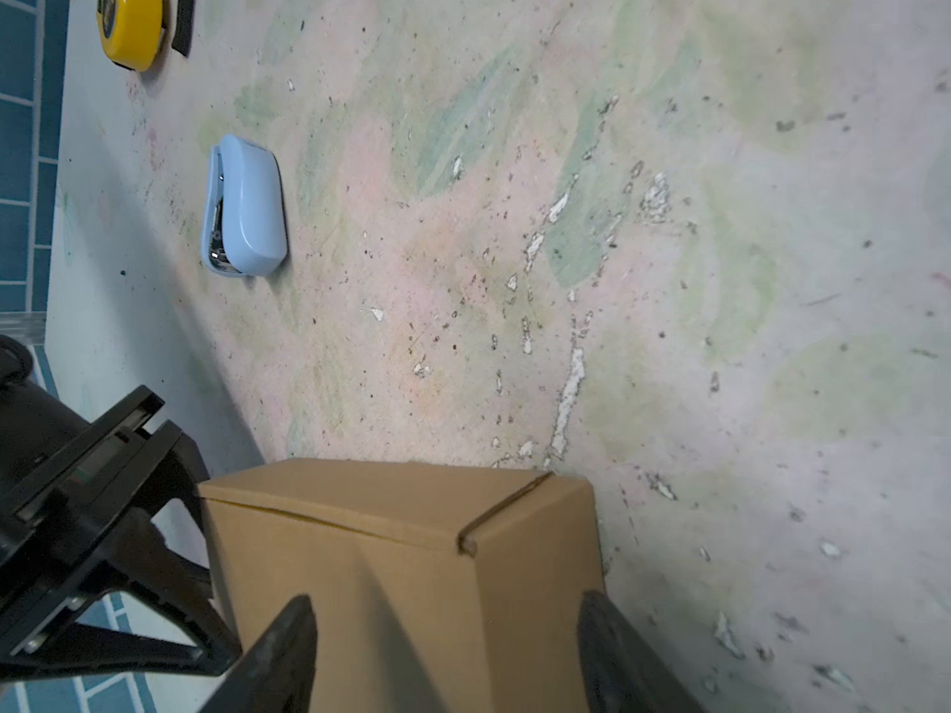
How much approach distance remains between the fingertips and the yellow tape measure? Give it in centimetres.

26.0 cm

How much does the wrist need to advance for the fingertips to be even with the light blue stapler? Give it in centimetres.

14.7 cm

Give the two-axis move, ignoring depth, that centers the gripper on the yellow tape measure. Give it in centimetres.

left: 18.2 cm, then up: 15.1 cm

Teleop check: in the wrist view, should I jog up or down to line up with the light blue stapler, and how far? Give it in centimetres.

up: 5.7 cm

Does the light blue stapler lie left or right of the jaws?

left

